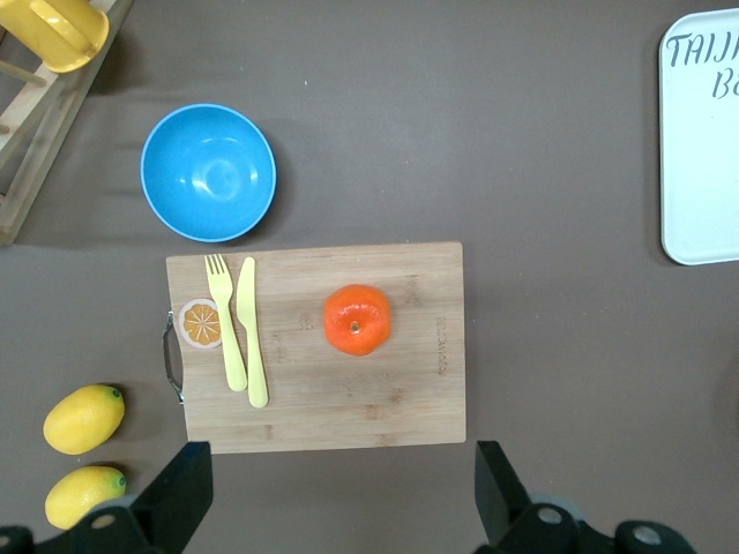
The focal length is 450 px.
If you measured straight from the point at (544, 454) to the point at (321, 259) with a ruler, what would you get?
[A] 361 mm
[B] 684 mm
[A] 361 mm
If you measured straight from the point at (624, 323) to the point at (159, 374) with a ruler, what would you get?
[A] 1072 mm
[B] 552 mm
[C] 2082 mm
[B] 552 mm
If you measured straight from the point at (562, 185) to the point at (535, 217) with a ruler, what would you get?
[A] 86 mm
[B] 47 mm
[B] 47 mm
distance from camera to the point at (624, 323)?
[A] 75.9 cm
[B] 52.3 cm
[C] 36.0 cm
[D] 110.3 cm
[B] 52.3 cm
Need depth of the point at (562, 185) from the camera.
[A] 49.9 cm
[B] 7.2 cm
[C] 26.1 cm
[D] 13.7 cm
[A] 49.9 cm
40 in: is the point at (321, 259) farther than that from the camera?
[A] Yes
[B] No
[B] No
